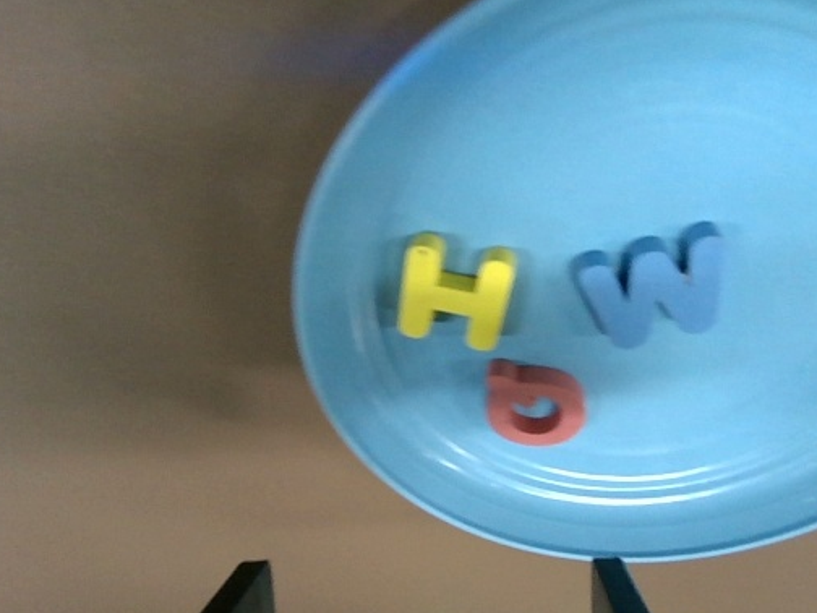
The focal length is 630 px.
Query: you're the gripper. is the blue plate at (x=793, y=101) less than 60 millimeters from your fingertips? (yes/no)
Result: No
